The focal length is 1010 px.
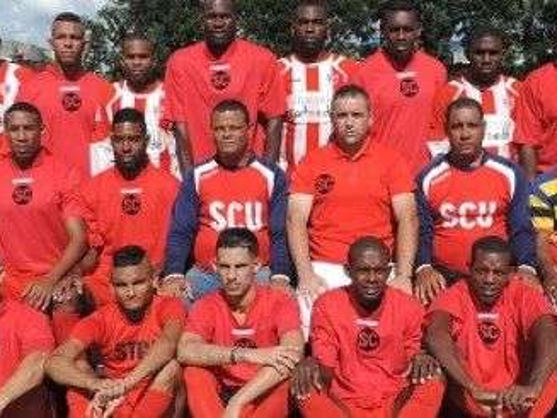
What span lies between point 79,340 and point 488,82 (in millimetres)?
3441

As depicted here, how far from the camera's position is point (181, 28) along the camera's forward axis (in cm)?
4669

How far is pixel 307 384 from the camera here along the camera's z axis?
4657mm

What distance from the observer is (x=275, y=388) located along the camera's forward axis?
15.7 feet

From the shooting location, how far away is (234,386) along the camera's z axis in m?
4.92

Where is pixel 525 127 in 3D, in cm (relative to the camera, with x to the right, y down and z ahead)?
(170, -56, 691)

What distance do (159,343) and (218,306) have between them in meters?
0.34

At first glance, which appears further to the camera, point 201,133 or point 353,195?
point 201,133

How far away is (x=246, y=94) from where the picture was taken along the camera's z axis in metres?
6.81

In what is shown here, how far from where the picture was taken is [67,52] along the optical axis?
7187mm

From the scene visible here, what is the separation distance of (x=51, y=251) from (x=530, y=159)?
3206mm

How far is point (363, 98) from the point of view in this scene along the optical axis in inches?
217

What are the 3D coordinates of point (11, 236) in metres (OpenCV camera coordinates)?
(-1.53, 0.16, 5.91)

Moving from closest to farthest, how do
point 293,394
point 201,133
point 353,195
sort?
point 293,394 → point 353,195 → point 201,133

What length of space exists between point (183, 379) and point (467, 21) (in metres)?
41.4

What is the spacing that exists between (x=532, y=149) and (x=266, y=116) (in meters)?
1.84

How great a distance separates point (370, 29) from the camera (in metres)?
43.1

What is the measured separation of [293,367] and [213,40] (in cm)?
286

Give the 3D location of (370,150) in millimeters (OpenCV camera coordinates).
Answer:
(515, -324, 5651)

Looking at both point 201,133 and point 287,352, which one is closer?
point 287,352

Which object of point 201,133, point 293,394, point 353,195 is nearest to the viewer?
point 293,394

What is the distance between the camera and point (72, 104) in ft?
24.1

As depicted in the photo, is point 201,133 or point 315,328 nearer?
point 315,328
